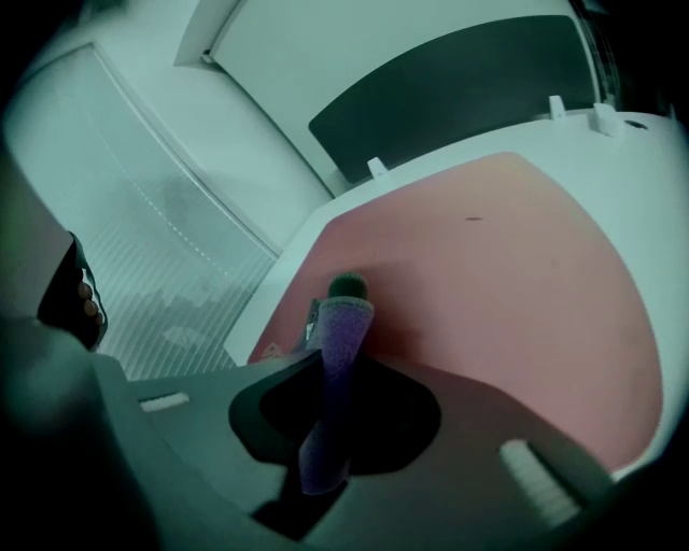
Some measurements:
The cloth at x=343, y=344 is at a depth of 8.5 cm.
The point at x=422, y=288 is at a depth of 14.2 cm.
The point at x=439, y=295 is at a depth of 12.8 cm.
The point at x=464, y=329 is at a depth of 9.8 cm.
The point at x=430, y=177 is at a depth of 26.4 cm.
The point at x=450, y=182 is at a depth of 21.8 cm.
